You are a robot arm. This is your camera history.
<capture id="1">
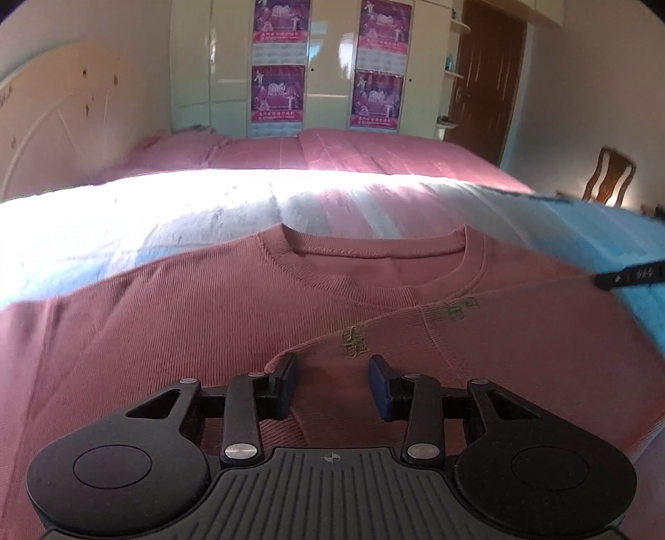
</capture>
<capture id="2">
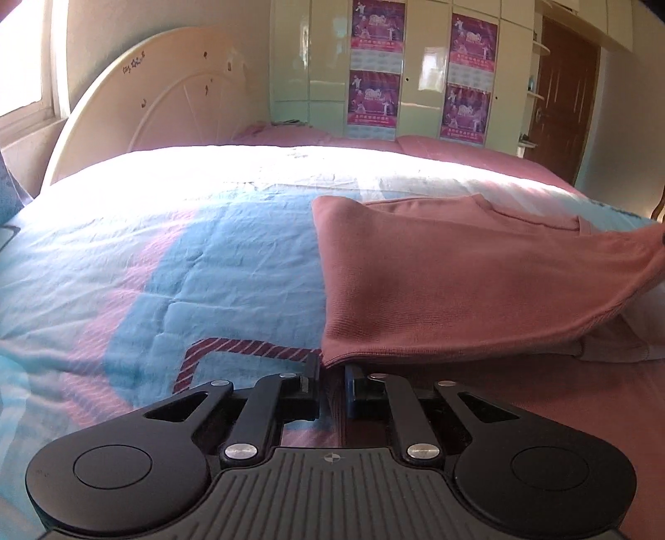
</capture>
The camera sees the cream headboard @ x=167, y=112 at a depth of 0.83 m.
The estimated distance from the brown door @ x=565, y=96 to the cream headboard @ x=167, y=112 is 3.21 m.
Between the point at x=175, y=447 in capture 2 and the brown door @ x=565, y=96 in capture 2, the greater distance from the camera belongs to the brown door @ x=565, y=96 in capture 2.
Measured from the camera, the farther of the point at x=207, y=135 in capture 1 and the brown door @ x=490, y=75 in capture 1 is the brown door @ x=490, y=75 in capture 1.
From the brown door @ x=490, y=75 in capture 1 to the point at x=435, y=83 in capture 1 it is 0.83 m.
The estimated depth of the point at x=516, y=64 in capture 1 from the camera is 2.08 m.
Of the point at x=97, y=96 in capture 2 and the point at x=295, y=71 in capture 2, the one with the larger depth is the point at x=295, y=71 in capture 2.
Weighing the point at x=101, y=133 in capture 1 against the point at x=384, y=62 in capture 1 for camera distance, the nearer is the point at x=101, y=133 in capture 1.
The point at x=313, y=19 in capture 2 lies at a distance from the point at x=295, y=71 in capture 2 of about 0.44 m.
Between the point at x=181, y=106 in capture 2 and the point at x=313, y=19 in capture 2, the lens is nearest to the point at x=181, y=106 in capture 2.
